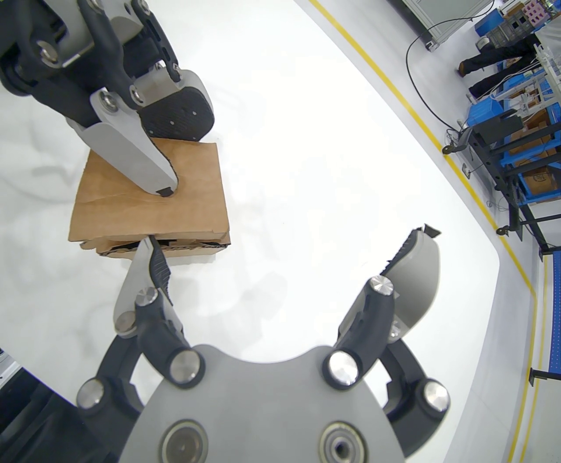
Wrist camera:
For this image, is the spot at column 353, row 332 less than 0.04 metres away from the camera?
No
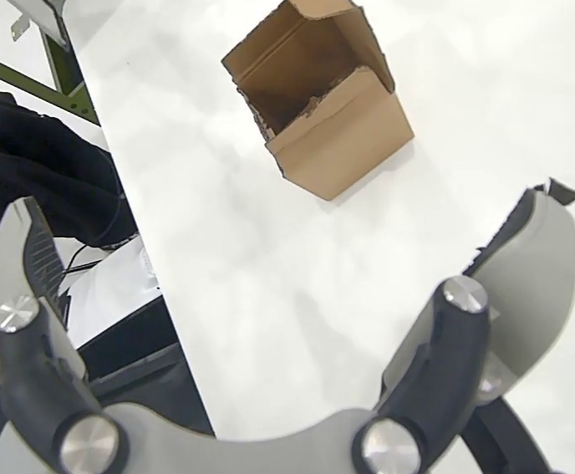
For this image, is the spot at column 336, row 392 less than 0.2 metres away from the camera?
No
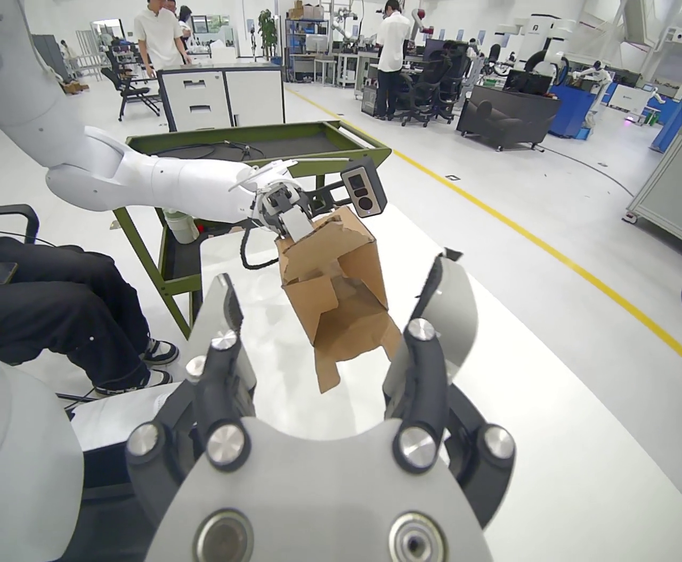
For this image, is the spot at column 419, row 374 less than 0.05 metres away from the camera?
No
